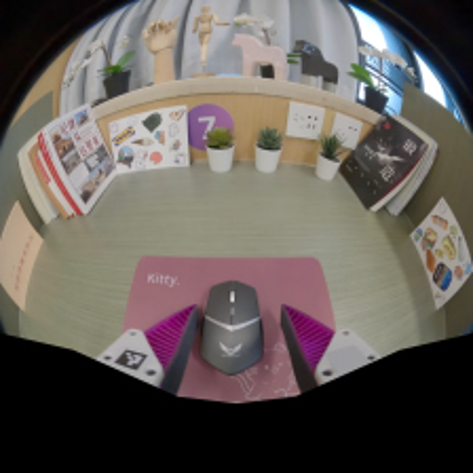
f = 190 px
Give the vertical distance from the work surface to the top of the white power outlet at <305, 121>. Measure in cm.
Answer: 15.5 cm
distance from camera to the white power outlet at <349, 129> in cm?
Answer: 34.4 cm
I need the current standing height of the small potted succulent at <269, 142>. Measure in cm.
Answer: 8.8 cm
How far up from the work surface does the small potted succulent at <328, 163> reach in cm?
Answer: 10.5 cm
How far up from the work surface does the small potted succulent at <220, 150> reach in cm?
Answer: 8.7 cm
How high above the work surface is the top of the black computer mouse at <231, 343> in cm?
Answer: 3.6 cm
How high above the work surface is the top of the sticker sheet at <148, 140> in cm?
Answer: 13.8 cm
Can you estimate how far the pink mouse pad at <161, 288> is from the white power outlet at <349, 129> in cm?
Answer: 52.7 cm
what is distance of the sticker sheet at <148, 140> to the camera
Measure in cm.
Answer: 35.9 cm
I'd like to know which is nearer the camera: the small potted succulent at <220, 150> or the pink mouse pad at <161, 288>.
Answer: The pink mouse pad
